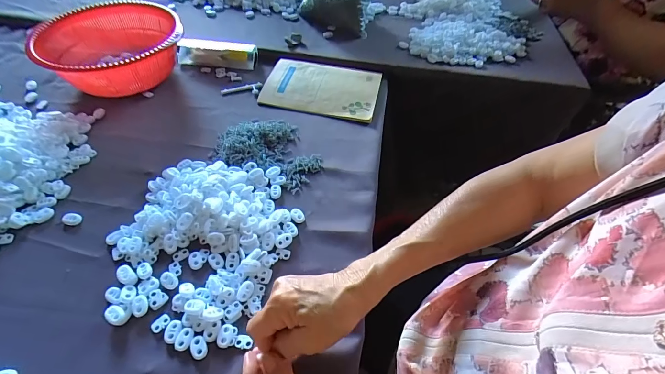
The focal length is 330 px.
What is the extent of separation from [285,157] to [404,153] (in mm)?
341

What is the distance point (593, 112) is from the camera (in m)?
0.779

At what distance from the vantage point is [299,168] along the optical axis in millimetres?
490

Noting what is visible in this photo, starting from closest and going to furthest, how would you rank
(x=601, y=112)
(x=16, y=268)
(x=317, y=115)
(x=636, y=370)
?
(x=636, y=370) < (x=16, y=268) < (x=317, y=115) < (x=601, y=112)

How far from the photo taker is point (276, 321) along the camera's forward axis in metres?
0.279

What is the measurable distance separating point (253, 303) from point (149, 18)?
619 mm

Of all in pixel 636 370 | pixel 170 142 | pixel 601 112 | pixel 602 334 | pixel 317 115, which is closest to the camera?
pixel 636 370

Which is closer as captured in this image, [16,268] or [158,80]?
[16,268]

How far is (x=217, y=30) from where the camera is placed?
0.820 meters

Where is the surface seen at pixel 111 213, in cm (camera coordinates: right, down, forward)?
(-29.5, 3.5, 43.6)

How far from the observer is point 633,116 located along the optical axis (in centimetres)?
25.3

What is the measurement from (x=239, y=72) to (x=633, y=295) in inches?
25.82

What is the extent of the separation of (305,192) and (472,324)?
0.882 ft

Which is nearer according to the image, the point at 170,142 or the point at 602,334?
the point at 602,334

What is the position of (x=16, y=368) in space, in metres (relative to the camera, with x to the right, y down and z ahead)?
(-0.307, 0.177, 0.317)

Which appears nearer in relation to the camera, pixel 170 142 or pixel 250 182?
pixel 250 182

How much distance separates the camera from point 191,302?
1.144 feet

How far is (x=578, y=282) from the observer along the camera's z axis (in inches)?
8.17

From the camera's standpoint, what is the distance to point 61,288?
369mm

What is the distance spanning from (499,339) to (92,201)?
0.510 meters

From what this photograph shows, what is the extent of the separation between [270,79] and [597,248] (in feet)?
1.848

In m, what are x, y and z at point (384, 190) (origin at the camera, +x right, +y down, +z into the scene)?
(0.133, 0.009, 0.832)

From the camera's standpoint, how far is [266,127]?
532mm
